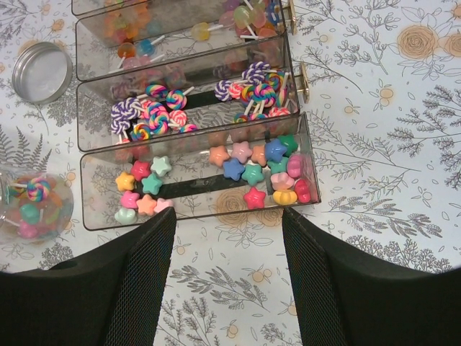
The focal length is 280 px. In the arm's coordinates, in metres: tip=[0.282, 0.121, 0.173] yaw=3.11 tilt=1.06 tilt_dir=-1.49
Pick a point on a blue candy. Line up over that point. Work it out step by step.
Blue candy: pixel (234, 169)
Going straight down, the gripper lands at: (258, 220)
Offset right in the picture ≈ -0.024 m
Offset up in the picture ≈ 0.054 m
Picture right, in the arm's axes = (cos(yaw), sin(yaw)) = (cos(3.11), sin(3.11)) = (-1.000, 0.032)
Picture up, in the arm's axes = (-sin(yaw), cos(yaw)) = (-0.032, -1.000)
Move = offset right * picture right + offset up * picture up = -0.024 * (-1.000, 0.032) + 0.054 * (-0.032, -1.000) = (0.022, -0.055) m
New position = tip + move = (0.282, 0.121) + (0.022, -0.055) = (0.304, 0.066) m
Distance to move = sqrt(0.022^2 + (-0.055)^2) = 0.059 m
Lined up to begin with (within 0.02 m)? 0.059 >= 0.02, so no
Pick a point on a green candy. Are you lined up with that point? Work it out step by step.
Green candy: pixel (287, 140)
Going straight down, the gripper lands at: (258, 220)
Offset right in the picture ≈ 0.031 m
Offset up in the picture ≈ 0.082 m
Picture right, in the arm's axes = (cos(yaw), sin(yaw)) = (cos(3.11), sin(3.11)) = (-1.000, 0.032)
Picture up, in the arm's axes = (-sin(yaw), cos(yaw)) = (-0.032, -1.000)
Move = offset right * picture right + offset up * picture up = 0.031 * (-1.000, 0.032) + 0.082 * (-0.032, -1.000) = (-0.034, -0.081) m
New position = tip + move = (0.282, 0.121) + (-0.034, -0.081) = (0.248, 0.040) m
Distance to move = sqrt((-0.034)^2 + (-0.081)^2) = 0.088 m
Lined up (within 0.02 m)? 0.088 >= 0.02, so no
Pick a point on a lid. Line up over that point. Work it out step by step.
Lid: pixel (42, 71)
Going straight down, the gripper lands at: (258, 220)
Offset right in the picture ≈ -0.299 m
Offset up in the picture ≈ 0.204 m
Picture right, in the arm's axes = (cos(yaw), sin(yaw)) = (cos(3.11), sin(3.11)) = (-1.000, 0.032)
Picture up, in the arm's axes = (-sin(yaw), cos(yaw)) = (-0.032, -1.000)
Move = offset right * picture right + offset up * picture up = -0.299 * (-1.000, 0.032) + 0.204 * (-0.032, -1.000) = (0.292, -0.214) m
New position = tip + move = (0.282, 0.121) + (0.292, -0.214) = (0.574, -0.093) m
Distance to move = sqrt(0.292^2 + (-0.214)^2) = 0.362 m
Lined up to begin with (within 0.02 m)? 0.362 >= 0.02, so no
